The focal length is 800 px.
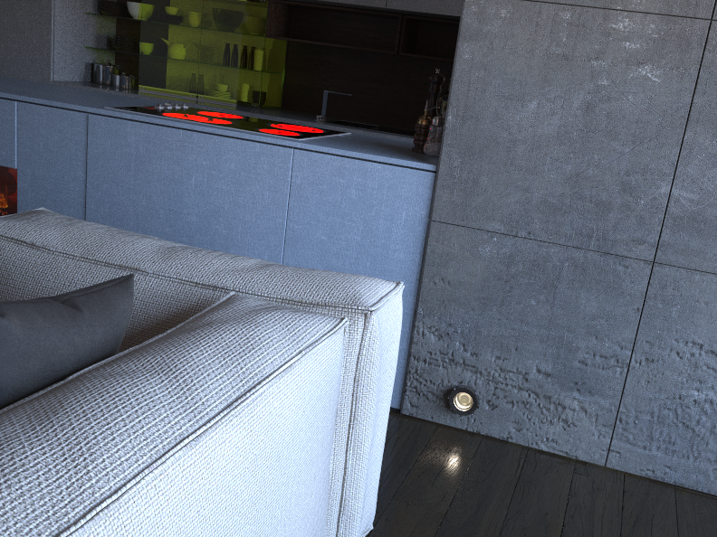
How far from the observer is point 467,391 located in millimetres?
2559

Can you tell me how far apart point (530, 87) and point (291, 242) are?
3.03 feet

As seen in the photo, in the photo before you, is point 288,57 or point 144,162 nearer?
point 144,162

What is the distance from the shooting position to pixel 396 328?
180 centimetres

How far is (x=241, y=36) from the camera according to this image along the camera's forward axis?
5448mm

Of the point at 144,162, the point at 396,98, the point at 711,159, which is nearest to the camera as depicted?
the point at 711,159

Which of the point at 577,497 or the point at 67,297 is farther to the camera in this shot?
the point at 577,497

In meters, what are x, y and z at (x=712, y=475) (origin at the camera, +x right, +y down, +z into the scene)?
(1.06, 0.62, 2.38)

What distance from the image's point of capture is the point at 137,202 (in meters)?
2.87

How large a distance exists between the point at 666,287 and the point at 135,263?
149cm

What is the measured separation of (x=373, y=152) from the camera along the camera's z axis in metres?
2.62

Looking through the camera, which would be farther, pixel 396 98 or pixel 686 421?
pixel 396 98

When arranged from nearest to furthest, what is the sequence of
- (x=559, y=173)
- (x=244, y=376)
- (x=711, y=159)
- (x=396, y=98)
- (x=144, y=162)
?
(x=244, y=376) < (x=711, y=159) < (x=559, y=173) < (x=144, y=162) < (x=396, y=98)

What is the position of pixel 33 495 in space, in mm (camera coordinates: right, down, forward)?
(-340, 238, 833)

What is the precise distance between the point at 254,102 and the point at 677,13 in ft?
12.2

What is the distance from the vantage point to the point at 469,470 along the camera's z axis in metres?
2.37

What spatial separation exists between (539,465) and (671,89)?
3.83 ft

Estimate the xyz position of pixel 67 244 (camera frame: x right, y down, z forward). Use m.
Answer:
(-0.67, -0.05, 1.85)

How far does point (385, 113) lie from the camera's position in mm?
5602

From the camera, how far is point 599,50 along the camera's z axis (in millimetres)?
2255

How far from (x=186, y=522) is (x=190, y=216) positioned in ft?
6.27

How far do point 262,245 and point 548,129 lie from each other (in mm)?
1015

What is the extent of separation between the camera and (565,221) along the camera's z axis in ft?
7.80
